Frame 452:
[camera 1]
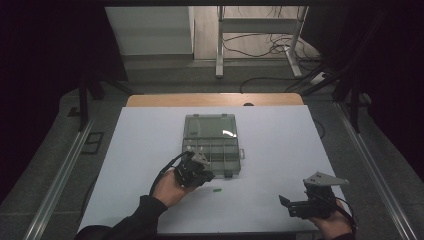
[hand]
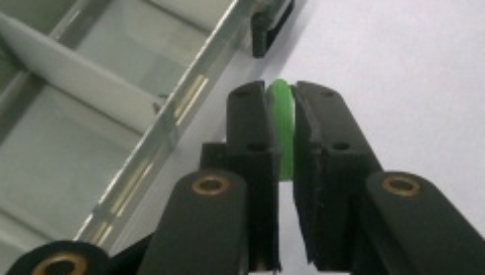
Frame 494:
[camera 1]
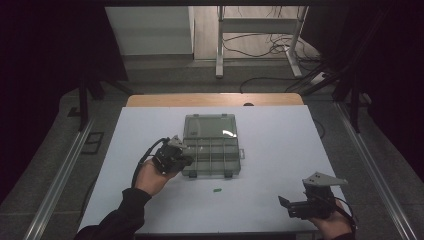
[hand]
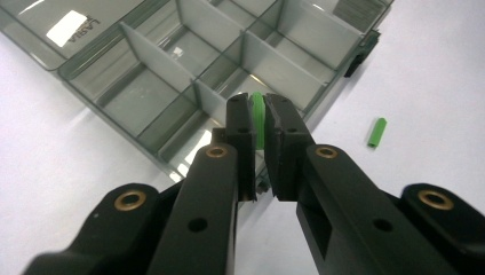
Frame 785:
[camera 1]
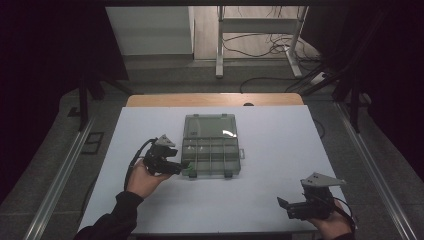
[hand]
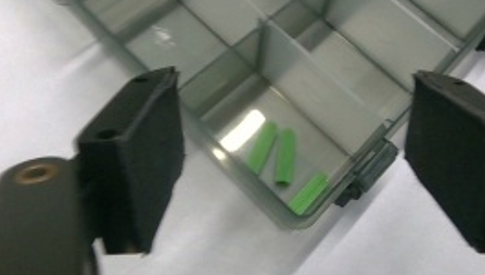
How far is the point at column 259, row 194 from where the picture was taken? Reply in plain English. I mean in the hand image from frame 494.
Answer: Somewhere near 168 mm.
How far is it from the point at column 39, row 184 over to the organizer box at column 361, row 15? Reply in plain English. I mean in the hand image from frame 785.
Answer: It comes to 157 mm.
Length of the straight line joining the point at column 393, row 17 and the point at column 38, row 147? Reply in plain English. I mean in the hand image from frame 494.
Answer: Somewhere around 309 mm.
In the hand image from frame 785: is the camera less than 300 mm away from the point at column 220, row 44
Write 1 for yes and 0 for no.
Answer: 1
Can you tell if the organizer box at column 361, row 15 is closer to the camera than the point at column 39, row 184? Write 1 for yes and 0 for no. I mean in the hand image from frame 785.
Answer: 0
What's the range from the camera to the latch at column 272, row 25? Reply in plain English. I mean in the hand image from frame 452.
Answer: Roughly 149 mm from the viewpoint.
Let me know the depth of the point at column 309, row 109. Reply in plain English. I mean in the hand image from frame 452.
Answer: It's 92 mm away.
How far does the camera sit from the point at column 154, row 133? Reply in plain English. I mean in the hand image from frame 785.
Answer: The camera is 90 mm from the point at column 154, row 133.
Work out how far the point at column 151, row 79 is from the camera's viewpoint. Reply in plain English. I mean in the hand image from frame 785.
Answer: Maybe 99 mm.
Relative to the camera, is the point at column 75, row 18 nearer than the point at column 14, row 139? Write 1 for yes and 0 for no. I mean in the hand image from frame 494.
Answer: 0
